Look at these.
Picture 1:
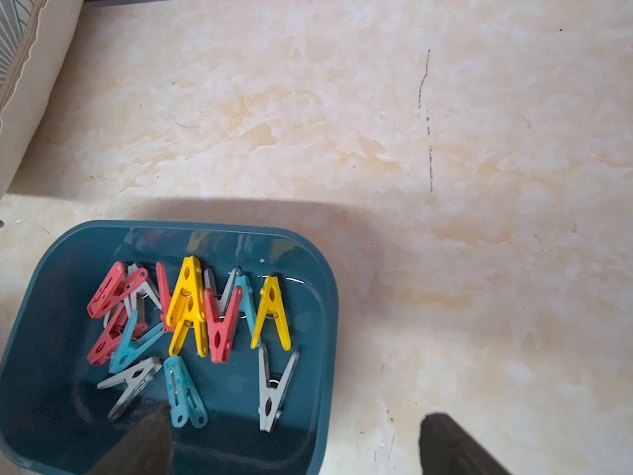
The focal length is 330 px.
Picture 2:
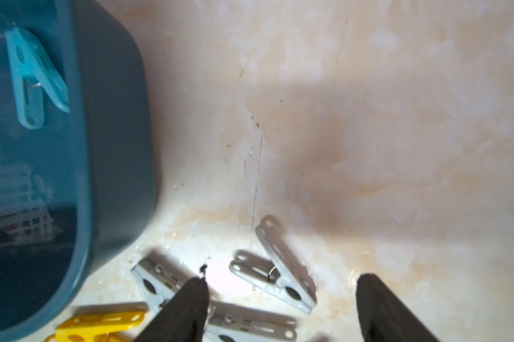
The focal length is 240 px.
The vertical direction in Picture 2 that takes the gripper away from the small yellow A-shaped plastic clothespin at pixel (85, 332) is up.
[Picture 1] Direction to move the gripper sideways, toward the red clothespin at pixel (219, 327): left.
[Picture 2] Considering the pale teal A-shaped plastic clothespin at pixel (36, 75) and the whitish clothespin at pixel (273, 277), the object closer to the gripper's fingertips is the whitish clothespin.
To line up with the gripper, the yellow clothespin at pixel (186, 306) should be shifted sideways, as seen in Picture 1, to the right.
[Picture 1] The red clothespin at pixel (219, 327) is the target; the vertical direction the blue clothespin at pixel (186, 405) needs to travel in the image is up.
